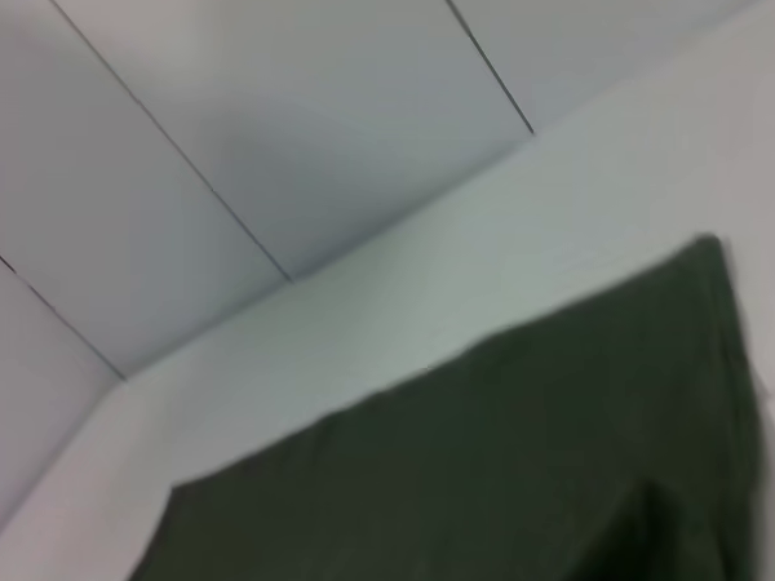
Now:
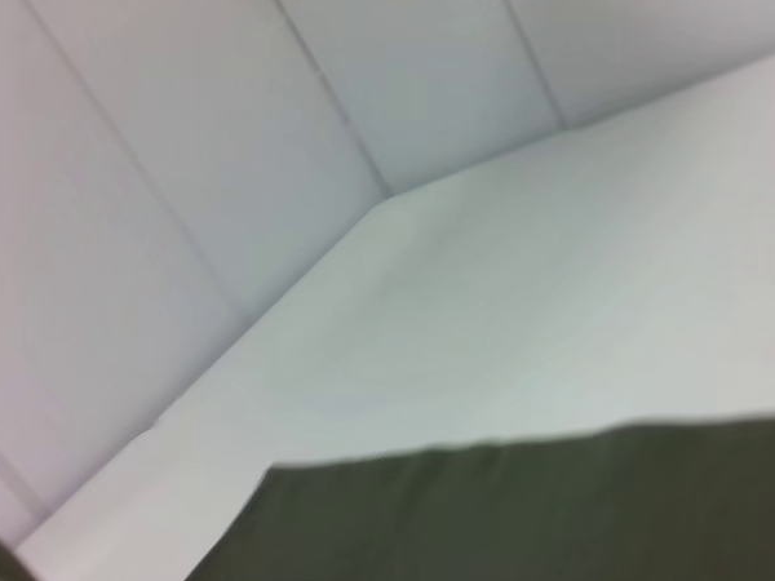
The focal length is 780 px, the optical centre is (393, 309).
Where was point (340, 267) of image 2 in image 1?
[75, 478]
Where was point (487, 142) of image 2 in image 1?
[220, 303]
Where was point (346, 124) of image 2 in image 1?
[59, 312]
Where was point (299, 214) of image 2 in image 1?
[16, 426]
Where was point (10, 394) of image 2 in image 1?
out of view
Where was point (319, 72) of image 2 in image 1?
[15, 263]
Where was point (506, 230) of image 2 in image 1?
[251, 398]
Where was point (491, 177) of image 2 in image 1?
[230, 340]
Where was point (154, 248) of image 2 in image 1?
out of view
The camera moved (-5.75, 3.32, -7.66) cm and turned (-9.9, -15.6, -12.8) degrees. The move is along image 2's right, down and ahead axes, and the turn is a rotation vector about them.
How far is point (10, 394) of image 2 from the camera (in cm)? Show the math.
Same point in image 1: out of view, so can't triangulate
Depth ≈ 95.5 cm
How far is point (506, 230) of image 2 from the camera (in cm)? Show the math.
Same point in image 1: (251, 398)
Lens distortion: small
With the camera's turn undone = (251, 398) rotated by (9.9, 15.6, 12.8) degrees = (463, 253)
Shift in x = 463 − 506 = -43 px
Pixels from centre = 463 − 393 = 70 px
Depth = (focal length × move right − pixels from centre × move ahead) ÷ shift = (780 × (-5.75) − 70 × (-7.66)) ÷ (-43) = (-4485 − (-536.2)) ÷ (-43) = -3948.8 ÷ (-43) = 91.8 cm
